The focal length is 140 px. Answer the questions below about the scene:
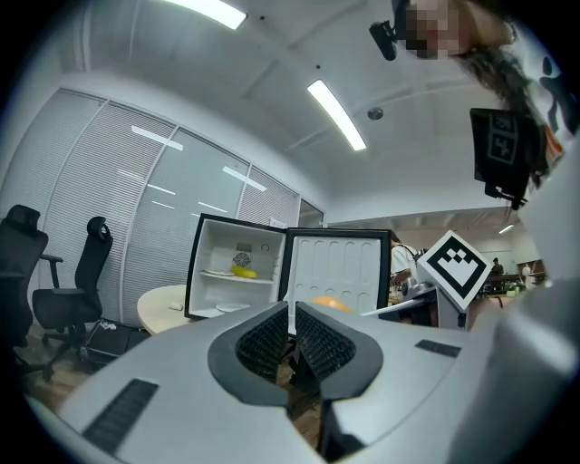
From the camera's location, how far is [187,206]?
49.71 inches

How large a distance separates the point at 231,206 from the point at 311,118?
2049mm

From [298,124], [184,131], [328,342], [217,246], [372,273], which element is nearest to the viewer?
[328,342]

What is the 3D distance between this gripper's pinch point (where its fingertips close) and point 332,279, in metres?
0.417

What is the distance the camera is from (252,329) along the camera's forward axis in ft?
0.226

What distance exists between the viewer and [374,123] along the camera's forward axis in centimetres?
178.2

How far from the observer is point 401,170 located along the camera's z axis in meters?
2.123

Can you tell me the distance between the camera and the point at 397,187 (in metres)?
2.160

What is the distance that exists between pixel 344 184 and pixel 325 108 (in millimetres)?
1949

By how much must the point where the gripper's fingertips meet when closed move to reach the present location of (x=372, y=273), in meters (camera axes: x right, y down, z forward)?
(0.272, 0.086, 0.319)

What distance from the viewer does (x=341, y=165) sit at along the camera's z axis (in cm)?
294.2

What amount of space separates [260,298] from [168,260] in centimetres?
114.2

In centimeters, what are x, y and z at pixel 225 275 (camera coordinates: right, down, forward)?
(-30.3, 19.4, 57.1)

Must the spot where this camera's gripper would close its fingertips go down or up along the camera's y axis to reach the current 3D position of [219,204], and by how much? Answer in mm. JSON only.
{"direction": "up", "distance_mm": 405}

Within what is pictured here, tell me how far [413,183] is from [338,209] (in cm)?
163.1

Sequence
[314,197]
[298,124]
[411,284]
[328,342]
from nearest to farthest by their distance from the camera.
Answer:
[328,342], [411,284], [298,124], [314,197]

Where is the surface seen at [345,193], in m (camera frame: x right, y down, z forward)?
(1.236, -0.916, 2.958)

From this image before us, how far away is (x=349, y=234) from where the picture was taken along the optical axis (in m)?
0.493

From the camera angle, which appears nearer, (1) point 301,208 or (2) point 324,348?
(2) point 324,348

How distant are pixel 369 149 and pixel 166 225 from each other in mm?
3517

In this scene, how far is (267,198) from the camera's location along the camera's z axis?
2.064 metres

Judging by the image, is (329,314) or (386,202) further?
(386,202)

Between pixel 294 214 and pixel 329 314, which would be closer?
pixel 329 314

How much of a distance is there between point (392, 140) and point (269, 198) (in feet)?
8.494

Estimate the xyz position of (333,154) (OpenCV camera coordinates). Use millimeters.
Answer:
(919, -1725, 2683)

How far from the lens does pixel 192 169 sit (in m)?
1.298

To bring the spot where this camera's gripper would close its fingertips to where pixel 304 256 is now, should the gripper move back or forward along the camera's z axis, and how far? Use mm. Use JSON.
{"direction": "forward", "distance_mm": 437}
